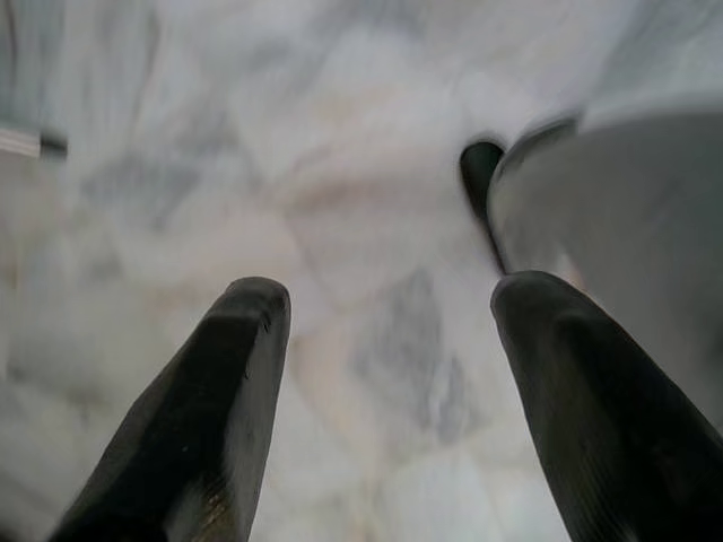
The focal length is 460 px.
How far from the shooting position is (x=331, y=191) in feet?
2.065

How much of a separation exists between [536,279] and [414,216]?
530 mm

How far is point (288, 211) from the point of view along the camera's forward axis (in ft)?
2.116

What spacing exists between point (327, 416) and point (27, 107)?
67.3 cm

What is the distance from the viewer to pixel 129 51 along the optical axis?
65.0 cm

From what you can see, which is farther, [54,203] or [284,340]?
[54,203]

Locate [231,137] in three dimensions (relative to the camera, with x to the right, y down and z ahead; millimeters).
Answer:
(-191, -183, 640)

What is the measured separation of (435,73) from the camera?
579mm

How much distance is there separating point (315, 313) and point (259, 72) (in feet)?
1.118

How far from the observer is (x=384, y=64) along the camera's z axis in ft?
1.926

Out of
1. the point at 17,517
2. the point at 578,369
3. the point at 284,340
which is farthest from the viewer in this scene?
the point at 17,517

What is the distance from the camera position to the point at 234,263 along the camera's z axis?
0.676m

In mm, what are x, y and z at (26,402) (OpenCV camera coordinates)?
(-647, 257, 862)

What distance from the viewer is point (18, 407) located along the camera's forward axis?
86.6 cm

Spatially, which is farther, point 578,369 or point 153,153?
point 153,153

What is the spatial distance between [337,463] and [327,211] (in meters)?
0.385

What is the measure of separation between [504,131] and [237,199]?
0.374 meters

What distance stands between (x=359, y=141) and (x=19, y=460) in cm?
89.2

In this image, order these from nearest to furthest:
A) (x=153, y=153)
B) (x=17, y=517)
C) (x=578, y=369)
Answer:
(x=578, y=369) < (x=153, y=153) < (x=17, y=517)

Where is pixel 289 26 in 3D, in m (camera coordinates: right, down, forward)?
(-0.102, -0.316, 0.599)

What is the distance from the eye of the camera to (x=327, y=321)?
26.20 inches

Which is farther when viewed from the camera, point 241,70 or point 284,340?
point 241,70

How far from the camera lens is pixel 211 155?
0.650m
